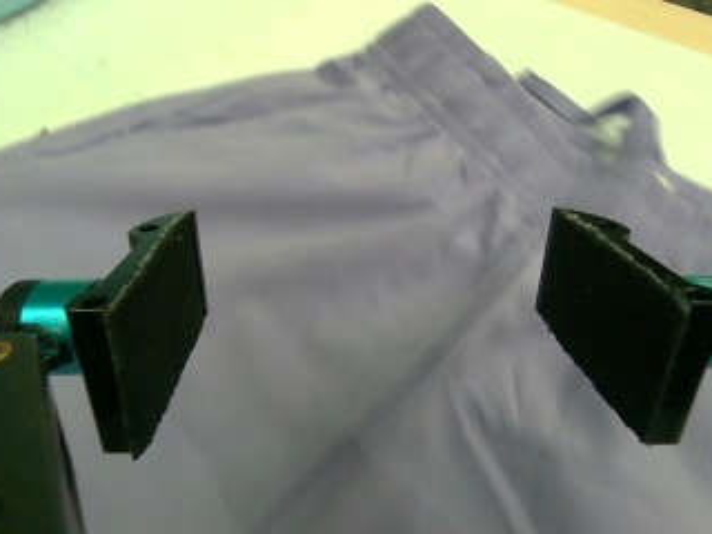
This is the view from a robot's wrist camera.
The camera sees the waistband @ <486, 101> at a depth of 23.3 cm.
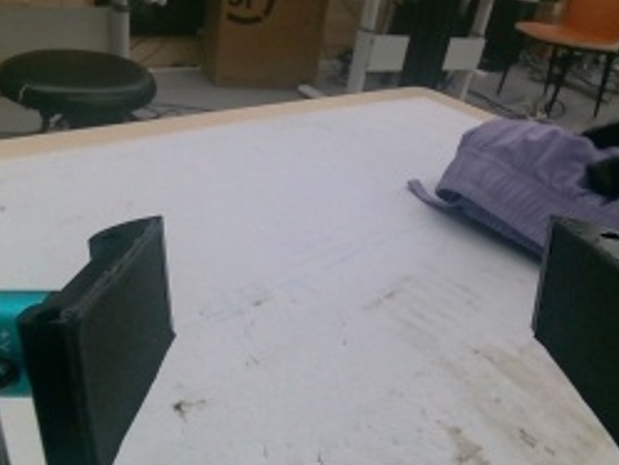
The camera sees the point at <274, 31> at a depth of 253.9 cm.
